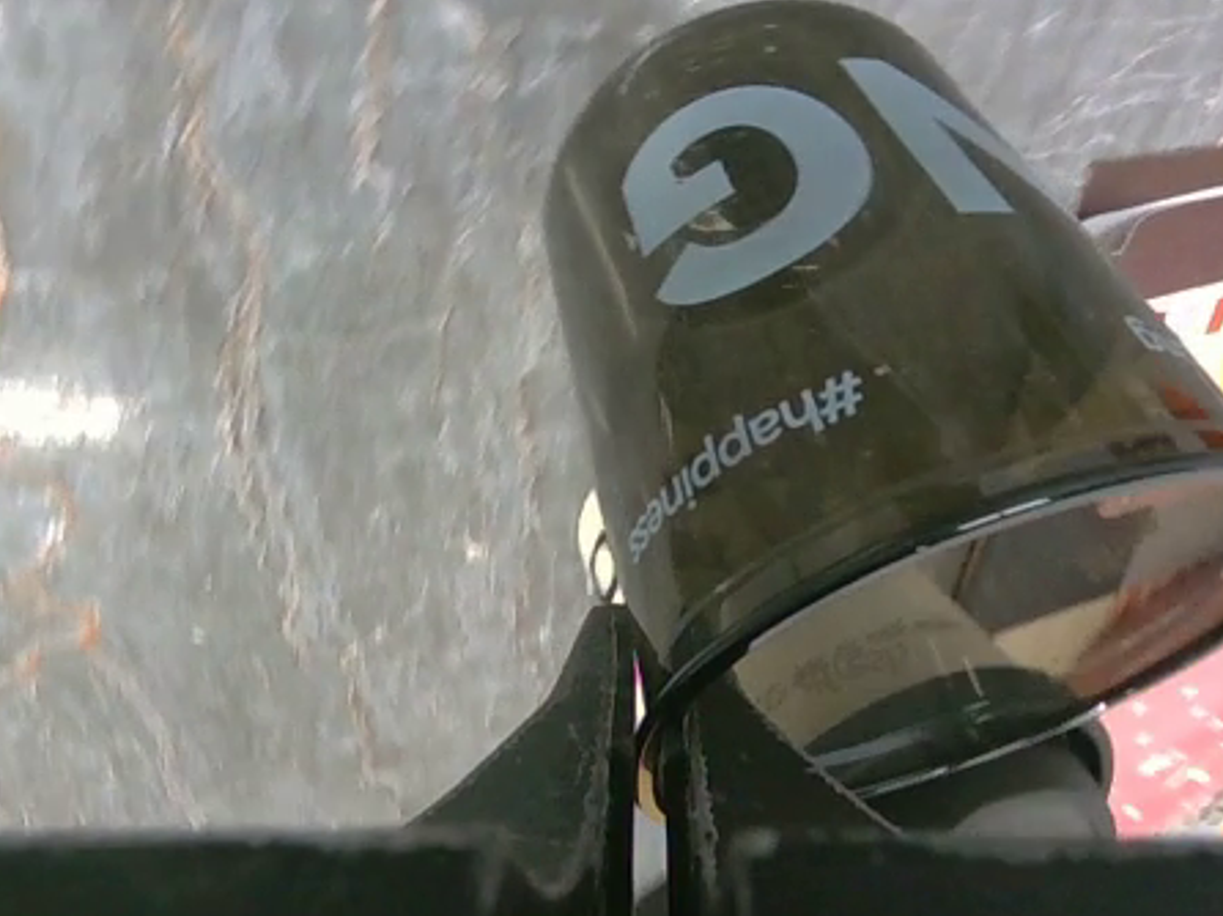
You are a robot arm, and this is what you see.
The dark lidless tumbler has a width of 0.068 m.
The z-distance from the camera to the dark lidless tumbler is 0.099 m.
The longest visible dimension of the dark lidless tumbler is 0.123 m.
